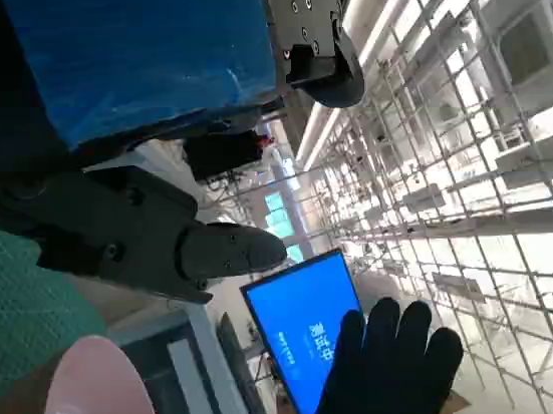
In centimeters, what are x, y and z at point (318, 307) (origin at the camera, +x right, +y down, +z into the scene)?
(13.7, 32.5, 127.4)

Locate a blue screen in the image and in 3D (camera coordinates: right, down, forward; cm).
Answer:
(297, 329), at (6.7, 39.0, 125.2)

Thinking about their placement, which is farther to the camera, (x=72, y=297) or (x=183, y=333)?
(x=183, y=333)

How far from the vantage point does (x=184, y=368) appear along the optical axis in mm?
1127

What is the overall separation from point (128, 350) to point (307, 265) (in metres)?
0.64

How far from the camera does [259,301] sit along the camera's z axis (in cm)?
123.7

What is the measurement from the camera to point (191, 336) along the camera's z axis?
121.9 cm

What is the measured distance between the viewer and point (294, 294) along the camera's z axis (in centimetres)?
126.2

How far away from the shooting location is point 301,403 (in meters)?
1.23

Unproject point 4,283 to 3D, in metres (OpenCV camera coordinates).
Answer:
(-0.277, 0.078, 0.404)

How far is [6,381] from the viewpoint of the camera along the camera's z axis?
1.183 ft

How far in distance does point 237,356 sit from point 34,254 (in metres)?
0.94

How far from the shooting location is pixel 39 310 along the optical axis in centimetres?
44.7

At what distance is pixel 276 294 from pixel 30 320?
880 mm

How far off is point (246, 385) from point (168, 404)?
246mm

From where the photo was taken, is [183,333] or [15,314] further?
[183,333]

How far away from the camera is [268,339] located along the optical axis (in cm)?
123.0

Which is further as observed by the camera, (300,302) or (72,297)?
(300,302)
